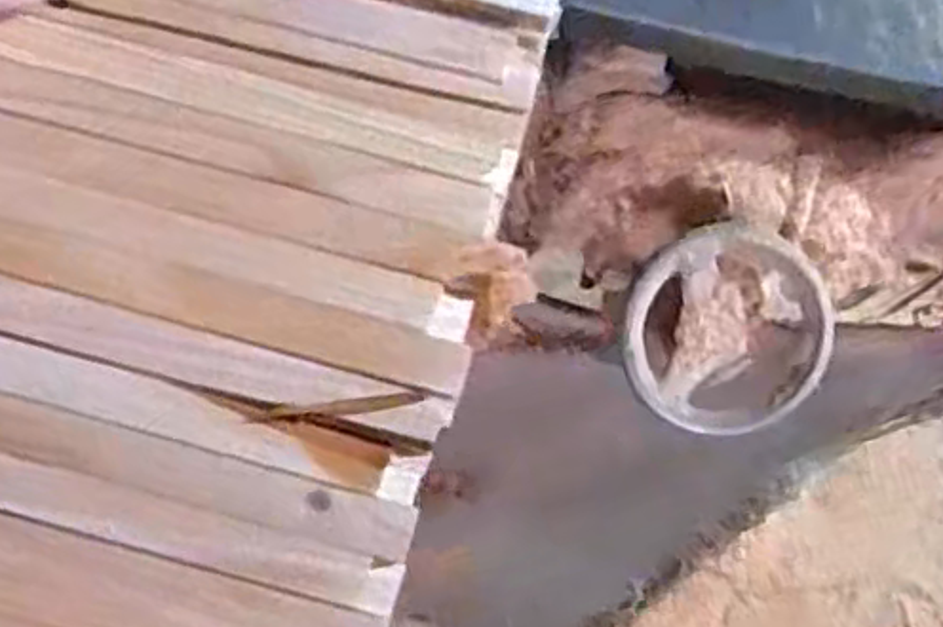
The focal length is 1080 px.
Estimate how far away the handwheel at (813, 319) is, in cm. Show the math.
Opposite edges: (621, 328), (835, 328)
Actual span ≈ 10.4 cm
Span in pixels = 835 − 621 = 214 px
Depth = focal length × actual span / span in pixels = 1080 × 10.4 / 214 = 52.5 cm
